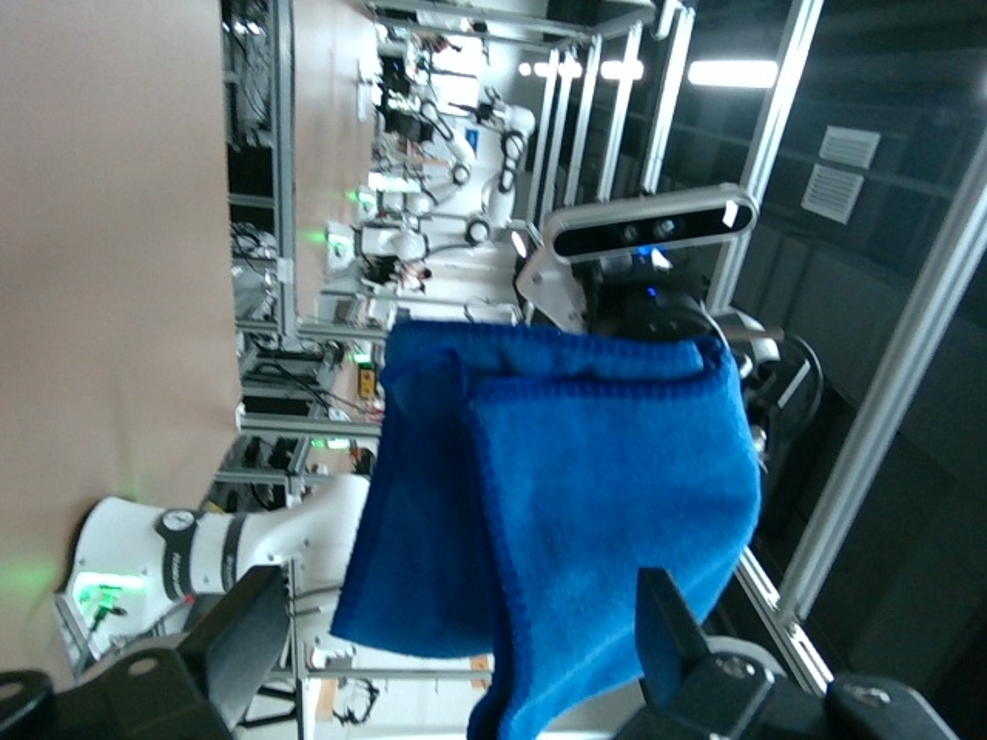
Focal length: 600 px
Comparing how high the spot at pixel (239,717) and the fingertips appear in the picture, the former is lower.
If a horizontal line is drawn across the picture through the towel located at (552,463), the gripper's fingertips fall below it.
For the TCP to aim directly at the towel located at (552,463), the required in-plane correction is 2.7 centimetres to the right and 3.3 centimetres up.
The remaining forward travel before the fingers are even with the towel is 2.5 centimetres.
